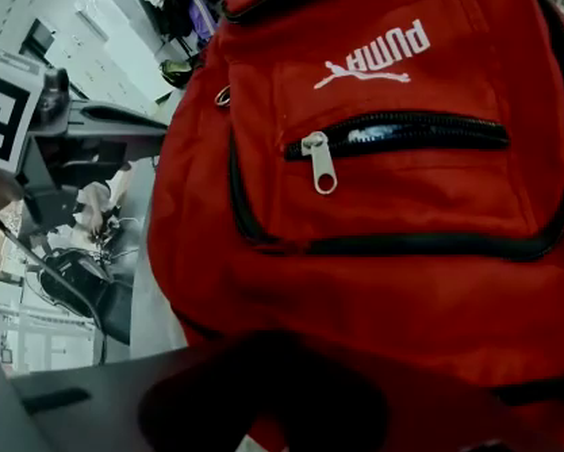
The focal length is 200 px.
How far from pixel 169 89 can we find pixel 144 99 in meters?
0.42

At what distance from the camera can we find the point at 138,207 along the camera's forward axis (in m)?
1.36

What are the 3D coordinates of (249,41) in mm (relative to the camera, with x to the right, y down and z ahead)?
(-26, -161, 140)

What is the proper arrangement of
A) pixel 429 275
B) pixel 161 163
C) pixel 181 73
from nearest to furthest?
pixel 429 275 < pixel 161 163 < pixel 181 73

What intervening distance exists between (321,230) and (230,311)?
62 mm

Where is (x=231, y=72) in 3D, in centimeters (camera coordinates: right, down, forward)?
(-4.0, -12.6, 14.2)

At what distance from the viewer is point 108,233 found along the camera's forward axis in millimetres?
1160

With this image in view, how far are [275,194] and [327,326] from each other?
0.07 metres

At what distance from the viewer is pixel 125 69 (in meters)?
1.67

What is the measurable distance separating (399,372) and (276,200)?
0.10m

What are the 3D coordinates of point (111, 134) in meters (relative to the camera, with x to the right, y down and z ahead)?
(-0.133, -0.073, 0.123)

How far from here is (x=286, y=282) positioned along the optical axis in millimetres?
84

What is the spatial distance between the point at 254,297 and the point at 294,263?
27mm

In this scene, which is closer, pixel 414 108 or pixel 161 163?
pixel 414 108

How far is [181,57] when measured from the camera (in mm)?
1817

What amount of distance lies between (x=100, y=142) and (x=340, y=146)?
7.00 inches

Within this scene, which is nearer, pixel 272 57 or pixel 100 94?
pixel 272 57

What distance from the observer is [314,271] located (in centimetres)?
8.0

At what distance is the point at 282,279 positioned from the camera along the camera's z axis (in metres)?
0.09

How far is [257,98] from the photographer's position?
0.13m

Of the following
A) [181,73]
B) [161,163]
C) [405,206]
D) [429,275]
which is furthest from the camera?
[181,73]

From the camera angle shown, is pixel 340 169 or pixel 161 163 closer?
pixel 340 169

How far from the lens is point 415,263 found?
0.07 meters
